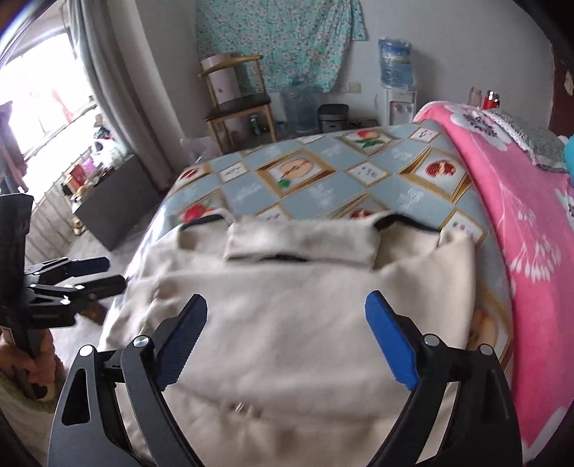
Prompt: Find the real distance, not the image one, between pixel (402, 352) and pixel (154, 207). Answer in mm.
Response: 1659 millimeters.

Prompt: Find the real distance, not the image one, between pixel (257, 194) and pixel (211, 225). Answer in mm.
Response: 109 millimeters.

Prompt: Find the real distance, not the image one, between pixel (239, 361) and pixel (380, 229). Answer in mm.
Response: 234 millimeters.

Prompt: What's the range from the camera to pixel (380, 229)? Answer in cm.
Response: 27.0 centimeters.

